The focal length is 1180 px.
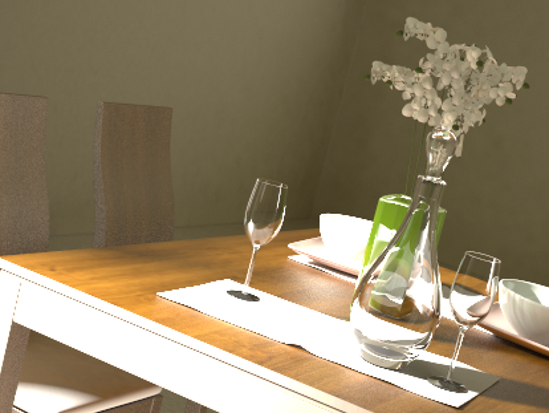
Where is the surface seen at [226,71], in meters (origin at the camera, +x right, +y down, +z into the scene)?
(-0.29, -0.80, 6.93)

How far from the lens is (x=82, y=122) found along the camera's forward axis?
5.88 metres

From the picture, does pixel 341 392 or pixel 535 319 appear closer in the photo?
pixel 341 392

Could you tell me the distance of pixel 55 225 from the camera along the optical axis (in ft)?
19.4

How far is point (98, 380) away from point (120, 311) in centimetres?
59

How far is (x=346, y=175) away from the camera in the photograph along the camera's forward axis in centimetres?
843

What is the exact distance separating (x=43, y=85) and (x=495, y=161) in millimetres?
3519

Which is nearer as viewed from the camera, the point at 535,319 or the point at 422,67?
the point at 422,67

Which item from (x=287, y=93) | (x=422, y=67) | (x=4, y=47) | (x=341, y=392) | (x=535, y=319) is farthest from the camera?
(x=287, y=93)

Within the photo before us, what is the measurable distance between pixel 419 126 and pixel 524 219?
3.19 feet

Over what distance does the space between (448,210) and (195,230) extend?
1961 mm

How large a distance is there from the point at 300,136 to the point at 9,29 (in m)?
3.14

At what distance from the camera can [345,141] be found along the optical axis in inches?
332

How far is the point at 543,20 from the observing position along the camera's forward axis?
7740 mm

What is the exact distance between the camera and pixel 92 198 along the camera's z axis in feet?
20.1

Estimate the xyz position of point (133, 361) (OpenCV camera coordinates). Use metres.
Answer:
(-0.24, 0.27, 2.01)

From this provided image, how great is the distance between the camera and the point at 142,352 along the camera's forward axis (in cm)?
200

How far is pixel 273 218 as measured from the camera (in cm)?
225

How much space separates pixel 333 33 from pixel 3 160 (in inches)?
218

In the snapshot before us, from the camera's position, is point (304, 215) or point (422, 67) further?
point (304, 215)

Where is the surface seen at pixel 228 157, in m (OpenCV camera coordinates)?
(-0.28, -0.30, 7.26)

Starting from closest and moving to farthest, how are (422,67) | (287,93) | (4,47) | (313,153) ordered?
(422,67) → (4,47) → (287,93) → (313,153)

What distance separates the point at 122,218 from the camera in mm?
3087
